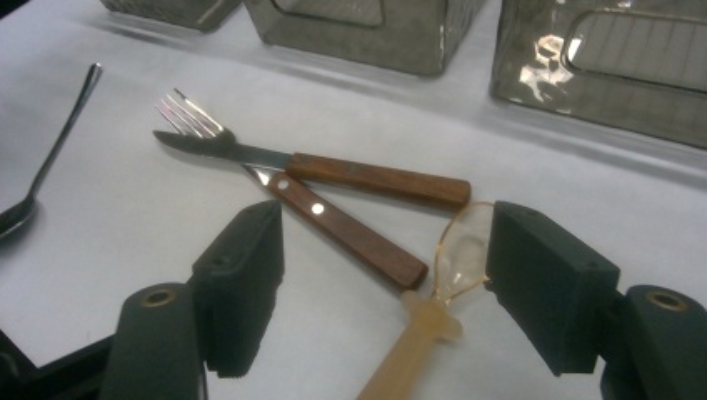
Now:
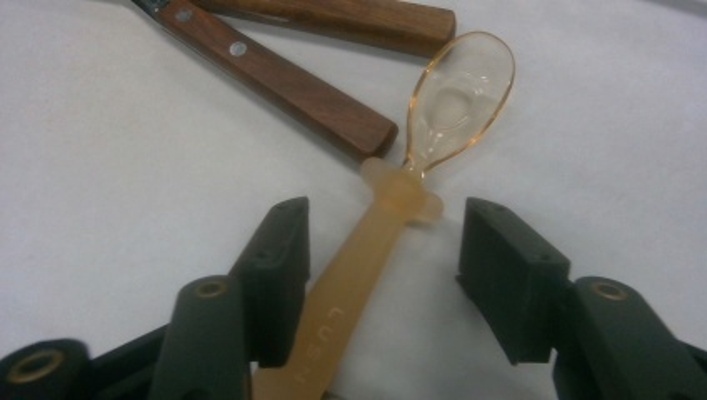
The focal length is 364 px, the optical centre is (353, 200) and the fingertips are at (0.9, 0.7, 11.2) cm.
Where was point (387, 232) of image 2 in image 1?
[420, 346]
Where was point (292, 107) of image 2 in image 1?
[354, 251]
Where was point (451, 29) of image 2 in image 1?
[467, 194]
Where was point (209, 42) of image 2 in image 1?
[299, 204]
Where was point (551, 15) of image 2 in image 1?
[545, 179]
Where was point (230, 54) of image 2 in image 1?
[313, 212]
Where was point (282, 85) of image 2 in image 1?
[347, 236]
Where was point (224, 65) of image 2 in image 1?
[307, 219]
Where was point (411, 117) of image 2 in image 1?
[437, 260]
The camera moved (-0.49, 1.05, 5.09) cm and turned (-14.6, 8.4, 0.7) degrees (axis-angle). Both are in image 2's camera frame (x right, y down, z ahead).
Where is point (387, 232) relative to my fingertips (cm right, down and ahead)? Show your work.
Match in image 1: (420, 346)
Lens distortion: small
With the camera's turn undone = (420, 346) rotated by (14.6, -8.4, -0.7) degrees = (364, 244)
Shift in x = 364 − 387 = -23 px
Pixels from centre = 364 − 353 = 11 px
Depth = (focal length × move right − pixels from centre × move ahead) / shift = (364 × (-0.49) − 11 × 5.09) / (-23) = (-178.36 − 55.99) / (-23) = -234.35 / (-23) = 10.2 cm
Right of the camera = (x − centre x) × depth / focal length = (387 − 353) × 10.2 / 364 = 1.0 cm
Down from the camera = (y − centre y) × depth / focal length = (232 − 200) × 10.2 / 364 = 0.9 cm
Offset = (right, down, depth) − fingertips = (1.0, 0.9, 10.2) − (0.9, 0.7, 11.2) = (0.1, 0.2, -1.0) cm
Would closing now pinch that exact spot? yes
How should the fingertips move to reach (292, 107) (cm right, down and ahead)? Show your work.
Match in image 1: (354, 251)
Lens distortion: small
With the camera's turn undone = (354, 251) rotated by (14.6, -8.4, -0.7) degrees = (300, 158)
Shift in y = 158 − 107 = 51 px
Pixels from centre = 158 − 200 = -42 px
Depth = (focal length × move down − pixels from centre × move ahead) / shift = (364 × 1.05 − (-42) × 5.09) / 51 = (382.2 − (-213.78)) / 51 = 595.98 / 51 = 11.7 cm
Right of the camera = (x − centre x) × depth / focal length = (292 − 353) × 11.7 / 364 = -2.0 cm
Down from the camera = (y − centre y) × depth / focal length = (107 − 200) × 11.7 / 364 = -3.0 cm
Offset = (right, down, depth) − fingertips = (-2.0, -3.0, 11.7) − (0.9, 0.7, 11.2) = (-2.9, -3.7, 0.5) cm
Would closing now pinch that exact spot? no
